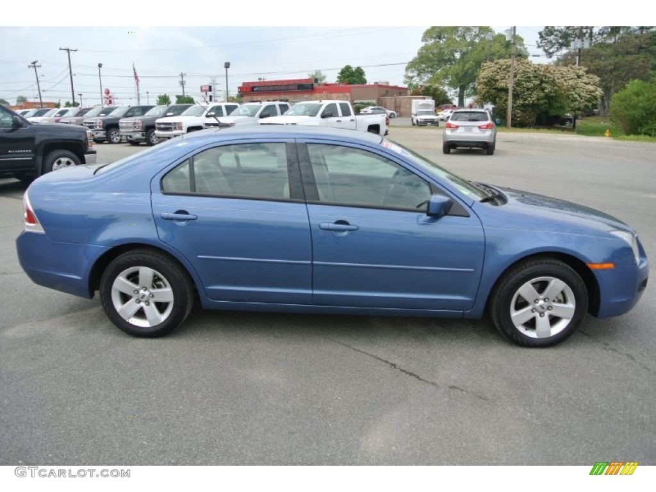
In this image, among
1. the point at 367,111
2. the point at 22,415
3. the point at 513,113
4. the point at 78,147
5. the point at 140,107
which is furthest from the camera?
the point at 367,111

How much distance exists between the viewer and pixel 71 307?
483 cm

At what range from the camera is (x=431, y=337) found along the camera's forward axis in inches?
167

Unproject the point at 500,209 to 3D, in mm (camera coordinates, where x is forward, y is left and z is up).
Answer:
(4043, -1284, 274)

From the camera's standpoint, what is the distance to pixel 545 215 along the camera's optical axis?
406 centimetres

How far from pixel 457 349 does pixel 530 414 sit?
890mm

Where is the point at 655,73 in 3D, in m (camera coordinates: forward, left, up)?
(60.50, -36.40, 19.14)

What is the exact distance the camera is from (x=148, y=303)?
4137mm

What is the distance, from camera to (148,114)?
80.2 feet

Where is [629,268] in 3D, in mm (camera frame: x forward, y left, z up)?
(3961, -2196, -166)

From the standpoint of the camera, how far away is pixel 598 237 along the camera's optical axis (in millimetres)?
3938

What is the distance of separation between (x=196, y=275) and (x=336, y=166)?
1332mm

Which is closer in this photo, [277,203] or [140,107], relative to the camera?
[277,203]

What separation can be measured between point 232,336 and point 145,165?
1.49m

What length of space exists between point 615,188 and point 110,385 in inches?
451

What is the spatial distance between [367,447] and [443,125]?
173ft

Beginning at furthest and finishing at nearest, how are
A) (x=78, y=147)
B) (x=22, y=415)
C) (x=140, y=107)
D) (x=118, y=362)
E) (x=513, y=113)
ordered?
(x=513, y=113) > (x=140, y=107) > (x=78, y=147) > (x=118, y=362) > (x=22, y=415)

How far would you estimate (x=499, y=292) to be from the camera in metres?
3.97

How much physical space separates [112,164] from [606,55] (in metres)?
75.5

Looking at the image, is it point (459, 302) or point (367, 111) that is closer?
point (459, 302)

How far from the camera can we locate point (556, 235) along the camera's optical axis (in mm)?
3891

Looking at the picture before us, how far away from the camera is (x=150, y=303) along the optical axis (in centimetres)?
413

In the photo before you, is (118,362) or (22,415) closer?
(22,415)
